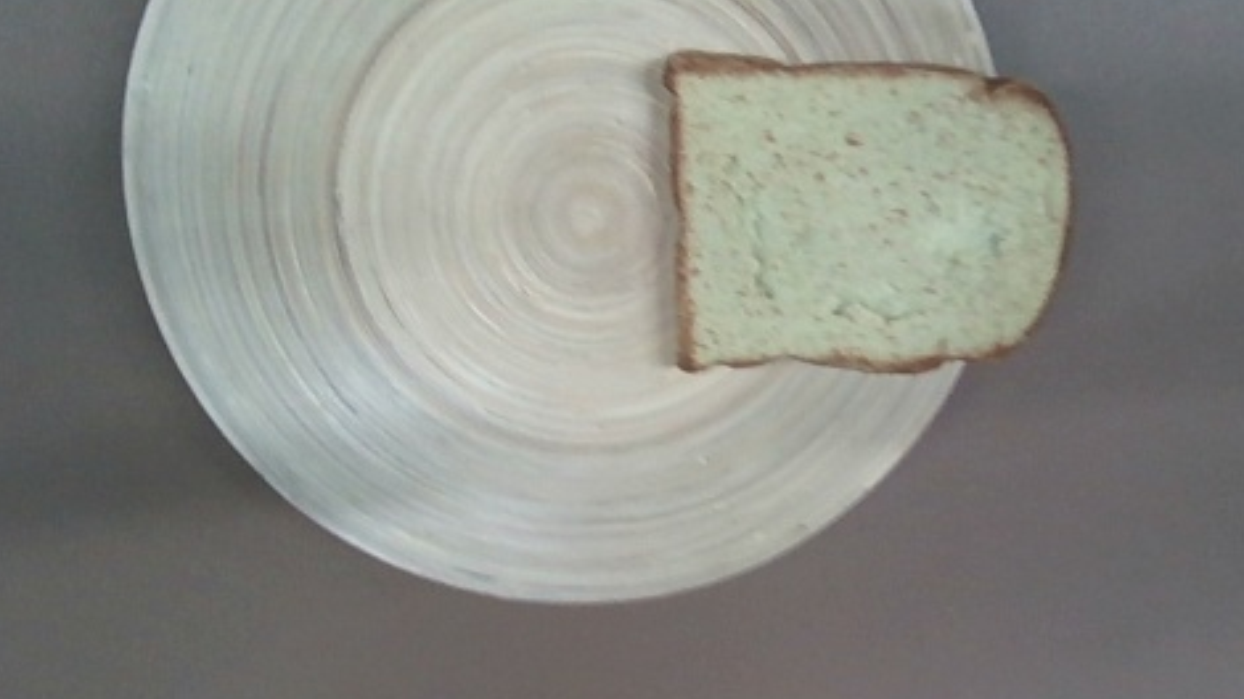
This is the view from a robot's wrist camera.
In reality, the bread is 141 millimetres wide.
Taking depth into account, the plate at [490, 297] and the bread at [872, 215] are 148 millimetres apart.
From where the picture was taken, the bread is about 371 millimetres away.
